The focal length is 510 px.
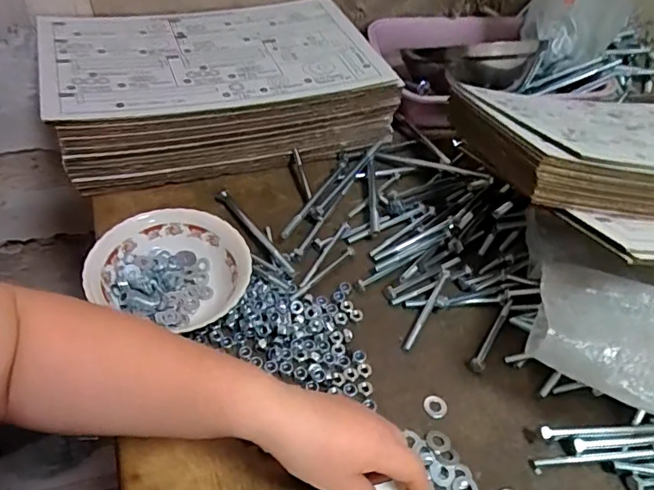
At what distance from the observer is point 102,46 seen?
61.8 cm

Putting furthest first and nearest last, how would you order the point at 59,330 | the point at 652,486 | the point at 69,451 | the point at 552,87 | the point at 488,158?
the point at 69,451
the point at 552,87
the point at 488,158
the point at 652,486
the point at 59,330

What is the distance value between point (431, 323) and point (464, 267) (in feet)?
0.288

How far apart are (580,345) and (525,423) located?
4.18 inches

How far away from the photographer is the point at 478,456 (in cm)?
41.9

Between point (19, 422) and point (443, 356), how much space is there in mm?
352

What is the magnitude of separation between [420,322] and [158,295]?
253 millimetres

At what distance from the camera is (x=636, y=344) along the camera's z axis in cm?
38.7

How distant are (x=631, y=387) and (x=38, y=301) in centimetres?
40.7

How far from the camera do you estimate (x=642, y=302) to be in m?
0.427

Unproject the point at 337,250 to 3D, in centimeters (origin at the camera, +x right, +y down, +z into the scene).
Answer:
(1.0, 0.7, 55.8)

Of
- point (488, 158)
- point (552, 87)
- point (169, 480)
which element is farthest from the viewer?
point (552, 87)

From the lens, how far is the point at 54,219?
0.851 m

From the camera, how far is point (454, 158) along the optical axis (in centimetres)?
67.2

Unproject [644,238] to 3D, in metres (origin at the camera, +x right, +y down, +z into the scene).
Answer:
(0.252, -0.003, 0.435)

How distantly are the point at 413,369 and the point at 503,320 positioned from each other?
10.9cm

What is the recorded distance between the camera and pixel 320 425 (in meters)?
0.312

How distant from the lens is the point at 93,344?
30.0cm

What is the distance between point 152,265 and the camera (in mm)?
491

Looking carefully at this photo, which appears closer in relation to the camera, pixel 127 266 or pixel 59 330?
pixel 59 330

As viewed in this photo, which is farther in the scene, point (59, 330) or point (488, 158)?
point (488, 158)

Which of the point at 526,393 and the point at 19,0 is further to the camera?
the point at 19,0

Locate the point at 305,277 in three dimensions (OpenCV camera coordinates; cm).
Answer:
(-2.3, 3.4, 52.1)
